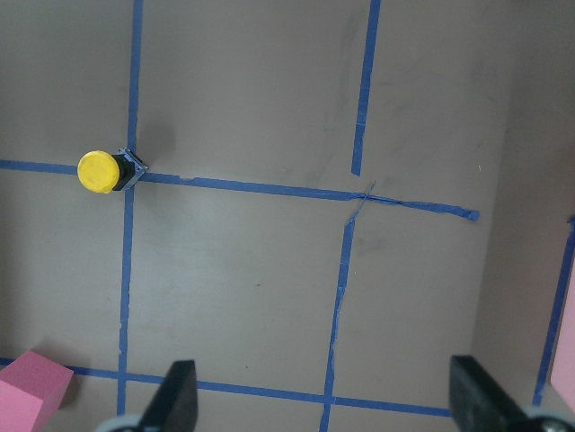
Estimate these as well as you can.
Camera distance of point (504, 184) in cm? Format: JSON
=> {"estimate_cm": 43.6}
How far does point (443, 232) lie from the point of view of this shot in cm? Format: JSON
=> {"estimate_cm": 44.8}
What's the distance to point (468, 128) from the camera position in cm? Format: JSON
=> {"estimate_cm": 42.9}
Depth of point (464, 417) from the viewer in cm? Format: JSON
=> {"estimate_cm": 13.4}
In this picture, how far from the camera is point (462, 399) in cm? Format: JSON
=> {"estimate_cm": 13.5}
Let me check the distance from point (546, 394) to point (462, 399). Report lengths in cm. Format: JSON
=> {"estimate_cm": 43.3}
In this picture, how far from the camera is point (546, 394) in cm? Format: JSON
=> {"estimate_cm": 47.0}
